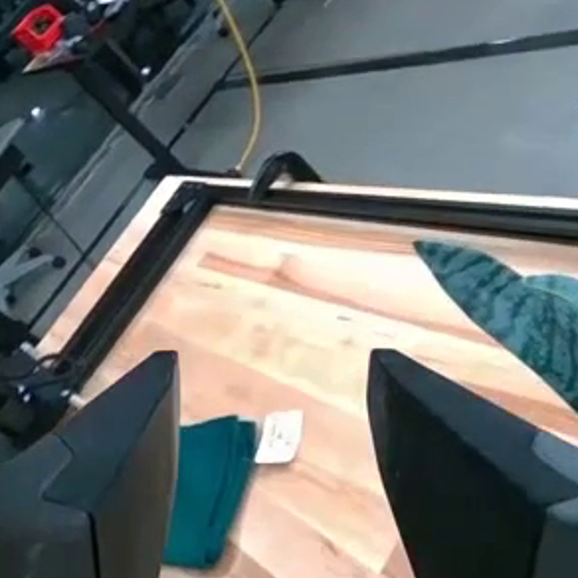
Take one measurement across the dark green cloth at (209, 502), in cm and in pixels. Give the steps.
Real span ≈ 12.4 cm
Opposite edges: (201, 567), (220, 418)
Span in the image = √((220 − 201)² + (567 − 418)²) = 150 px
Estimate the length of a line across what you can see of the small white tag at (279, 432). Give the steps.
Real span ≈ 4.4 cm
Opposite edges: (279, 412), (279, 462)
Span in the image = 462 − 412 = 50 px
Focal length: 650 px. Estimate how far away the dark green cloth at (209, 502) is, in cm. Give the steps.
Distance from the camera = focal length × real span / span in the image = 650 × 12.4 / 150 = 53.7 cm
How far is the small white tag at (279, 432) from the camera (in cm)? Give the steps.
Distance from the camera = focal length × real span / span in the image = 650 × 4.4 / 50 = 57.2 cm
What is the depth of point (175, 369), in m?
0.10
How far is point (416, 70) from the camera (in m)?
2.40
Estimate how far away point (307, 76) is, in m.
2.94
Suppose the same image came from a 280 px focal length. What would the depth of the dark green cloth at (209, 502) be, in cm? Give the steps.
Distance from the camera = focal length × real span / span in the image = 280 × 12.4 / 150 = 23.1 cm
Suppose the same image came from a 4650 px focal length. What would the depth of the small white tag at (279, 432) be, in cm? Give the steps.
Distance from the camera = focal length × real span / span in the image = 4650 × 4.4 / 50 = 409.2 cm
